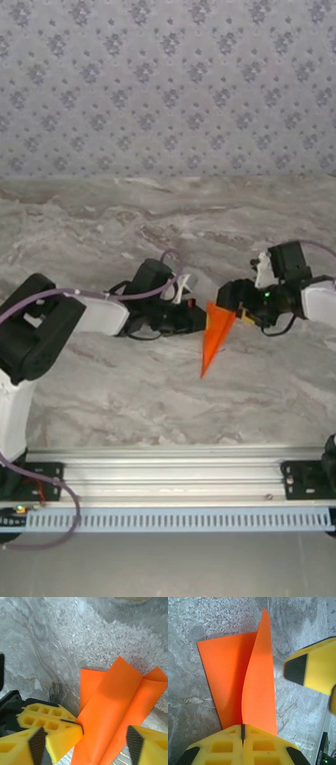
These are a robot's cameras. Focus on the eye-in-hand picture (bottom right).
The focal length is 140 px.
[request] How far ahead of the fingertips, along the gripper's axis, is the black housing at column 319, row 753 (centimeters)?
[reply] 17.4
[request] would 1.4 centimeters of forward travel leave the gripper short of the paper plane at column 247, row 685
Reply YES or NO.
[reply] YES
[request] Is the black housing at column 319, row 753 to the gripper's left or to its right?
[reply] right
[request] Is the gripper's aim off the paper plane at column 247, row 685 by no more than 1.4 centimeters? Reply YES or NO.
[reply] NO
